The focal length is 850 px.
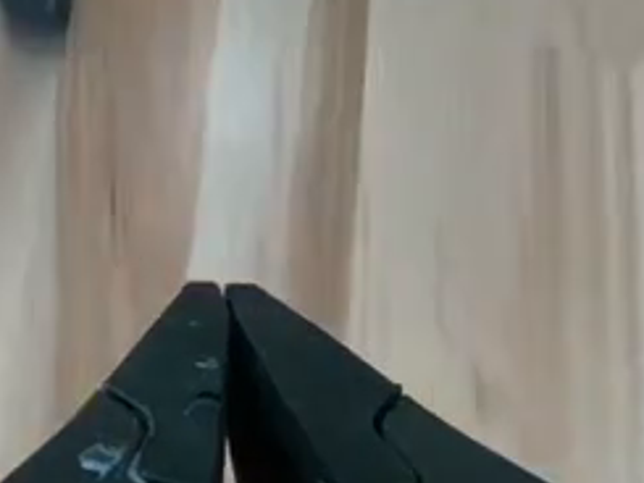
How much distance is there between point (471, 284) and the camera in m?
0.253

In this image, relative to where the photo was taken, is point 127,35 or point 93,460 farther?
point 127,35

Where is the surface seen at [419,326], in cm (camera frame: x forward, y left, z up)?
(24.7, -2.5, -2.3)

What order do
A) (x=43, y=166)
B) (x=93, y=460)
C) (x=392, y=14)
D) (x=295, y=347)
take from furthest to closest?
(x=392, y=14)
(x=43, y=166)
(x=295, y=347)
(x=93, y=460)

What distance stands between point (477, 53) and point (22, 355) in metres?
0.161

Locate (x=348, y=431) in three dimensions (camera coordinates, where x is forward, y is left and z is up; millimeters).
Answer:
(70, -2, -15)

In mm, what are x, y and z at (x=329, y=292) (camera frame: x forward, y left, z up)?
(243, -1, -14)

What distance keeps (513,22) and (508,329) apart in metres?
0.094

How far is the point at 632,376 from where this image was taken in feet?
0.844

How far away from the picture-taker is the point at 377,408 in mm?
74

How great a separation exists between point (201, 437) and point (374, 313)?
0.179 metres

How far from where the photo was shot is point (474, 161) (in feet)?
0.856

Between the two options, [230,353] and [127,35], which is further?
[127,35]

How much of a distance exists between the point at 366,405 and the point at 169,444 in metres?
0.018

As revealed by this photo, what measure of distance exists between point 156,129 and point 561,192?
119mm

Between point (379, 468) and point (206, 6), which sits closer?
point (379, 468)

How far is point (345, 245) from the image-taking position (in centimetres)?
24.7

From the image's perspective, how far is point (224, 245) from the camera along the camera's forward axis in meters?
0.240

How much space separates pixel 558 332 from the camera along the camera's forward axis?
0.255m

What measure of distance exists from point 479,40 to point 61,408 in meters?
0.164

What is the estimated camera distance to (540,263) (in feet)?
0.849

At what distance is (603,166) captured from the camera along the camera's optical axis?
26.9 cm

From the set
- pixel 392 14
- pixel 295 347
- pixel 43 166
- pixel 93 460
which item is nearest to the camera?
pixel 93 460
